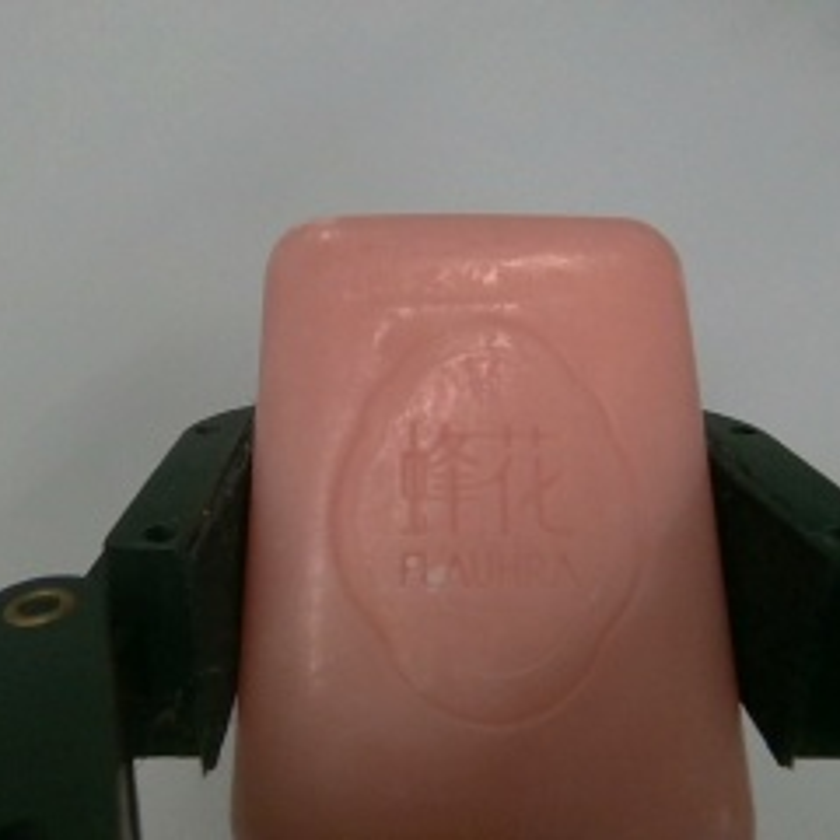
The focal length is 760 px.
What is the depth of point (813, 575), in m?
0.067
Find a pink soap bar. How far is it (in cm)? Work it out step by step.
Position in the image: (491, 677)
Edges: (253, 528), (712, 528)
Size in the image = 712 - 253 = 459 px
Real size ≈ 4.7 cm
Depth = focal length × real size / size in the image = 760 × 4.7 / 459 = 7.8 cm
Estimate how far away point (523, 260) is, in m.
0.082
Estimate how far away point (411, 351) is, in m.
0.079
